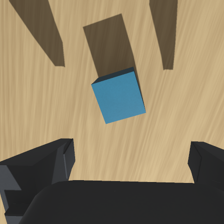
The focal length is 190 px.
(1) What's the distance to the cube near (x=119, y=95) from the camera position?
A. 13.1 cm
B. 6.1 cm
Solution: A
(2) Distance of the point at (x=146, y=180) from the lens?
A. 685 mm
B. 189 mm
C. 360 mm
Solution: B
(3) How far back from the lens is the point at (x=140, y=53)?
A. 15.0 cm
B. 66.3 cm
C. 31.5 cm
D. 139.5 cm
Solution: A
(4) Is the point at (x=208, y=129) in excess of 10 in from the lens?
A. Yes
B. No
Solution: B
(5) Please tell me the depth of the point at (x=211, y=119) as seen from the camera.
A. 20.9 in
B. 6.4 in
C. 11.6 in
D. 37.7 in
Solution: B
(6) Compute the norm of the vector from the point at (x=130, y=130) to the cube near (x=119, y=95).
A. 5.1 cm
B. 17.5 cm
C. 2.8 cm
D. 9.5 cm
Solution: A
